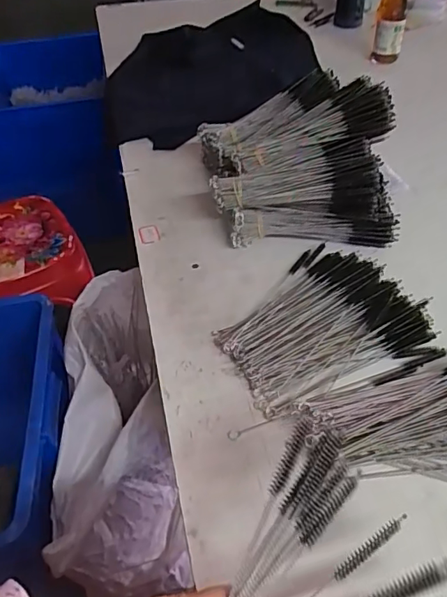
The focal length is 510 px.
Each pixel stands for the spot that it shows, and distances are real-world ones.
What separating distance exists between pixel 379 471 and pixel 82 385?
18.49 inches

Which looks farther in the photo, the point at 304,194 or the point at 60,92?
the point at 60,92

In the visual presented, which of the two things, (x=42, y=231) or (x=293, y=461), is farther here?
(x=42, y=231)

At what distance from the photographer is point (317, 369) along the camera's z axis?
1.598ft

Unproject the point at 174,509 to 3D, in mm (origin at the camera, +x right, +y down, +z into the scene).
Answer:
(-71, 307, 740)

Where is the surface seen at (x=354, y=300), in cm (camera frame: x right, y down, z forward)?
(13.8, 0.2, 53.1)

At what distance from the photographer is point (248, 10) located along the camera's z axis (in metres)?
1.315

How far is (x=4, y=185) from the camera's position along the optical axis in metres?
1.520

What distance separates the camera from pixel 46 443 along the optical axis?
70.0 centimetres

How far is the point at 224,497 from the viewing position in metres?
0.409

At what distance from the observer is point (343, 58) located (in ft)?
3.753

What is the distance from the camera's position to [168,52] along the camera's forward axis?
1.123 meters

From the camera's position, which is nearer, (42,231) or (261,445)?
(261,445)

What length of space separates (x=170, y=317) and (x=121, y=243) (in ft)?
3.515

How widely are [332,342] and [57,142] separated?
1148 mm

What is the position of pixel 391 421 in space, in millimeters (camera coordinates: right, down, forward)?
(143, 104, 425)

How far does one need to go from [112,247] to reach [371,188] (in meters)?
1.159

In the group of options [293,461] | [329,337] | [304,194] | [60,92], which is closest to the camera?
[293,461]

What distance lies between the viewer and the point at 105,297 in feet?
2.859

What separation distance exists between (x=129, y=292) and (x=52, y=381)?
0.195 m

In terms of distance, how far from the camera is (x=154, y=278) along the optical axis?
0.618 metres

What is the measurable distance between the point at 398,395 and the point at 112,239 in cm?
126.1

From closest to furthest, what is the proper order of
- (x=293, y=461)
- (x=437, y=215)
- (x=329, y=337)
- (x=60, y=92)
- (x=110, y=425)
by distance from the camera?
(x=293, y=461) < (x=329, y=337) < (x=437, y=215) < (x=110, y=425) < (x=60, y=92)
